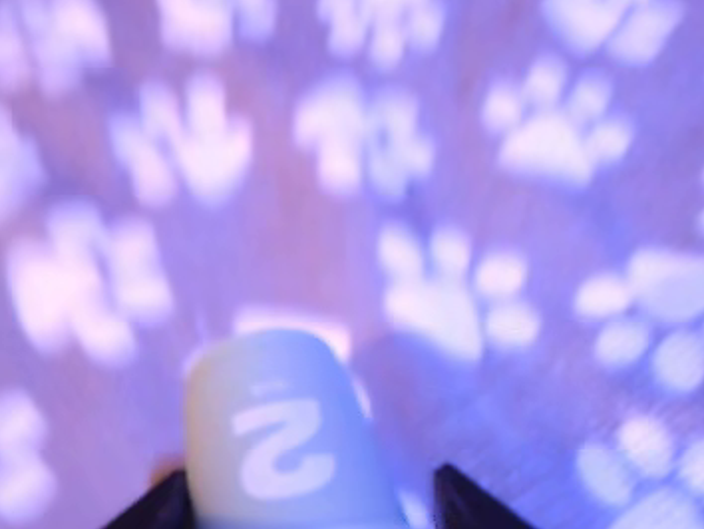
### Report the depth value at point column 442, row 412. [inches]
6.6 in.

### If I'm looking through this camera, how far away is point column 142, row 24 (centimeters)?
21.8 cm.

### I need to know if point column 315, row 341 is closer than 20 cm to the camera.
Yes.

